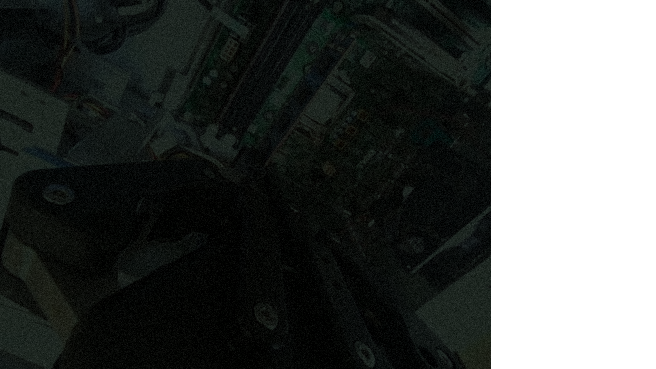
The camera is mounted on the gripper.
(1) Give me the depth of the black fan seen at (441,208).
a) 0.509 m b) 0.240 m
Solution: b
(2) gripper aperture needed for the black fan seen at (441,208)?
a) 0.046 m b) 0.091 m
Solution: b
